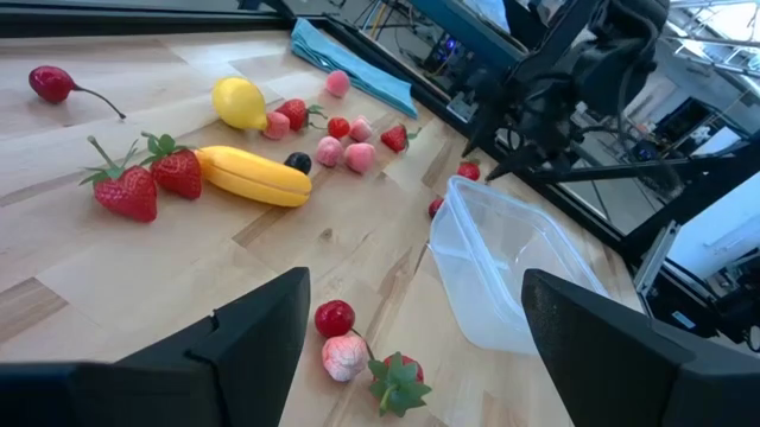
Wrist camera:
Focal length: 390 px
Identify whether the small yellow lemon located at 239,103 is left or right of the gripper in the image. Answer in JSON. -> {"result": "left"}
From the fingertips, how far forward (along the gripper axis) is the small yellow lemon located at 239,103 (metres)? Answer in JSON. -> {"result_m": 0.325}
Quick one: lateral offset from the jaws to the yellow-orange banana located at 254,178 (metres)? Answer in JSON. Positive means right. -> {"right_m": -0.123}
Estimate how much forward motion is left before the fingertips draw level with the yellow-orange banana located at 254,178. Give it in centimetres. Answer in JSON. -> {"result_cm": 23.0}
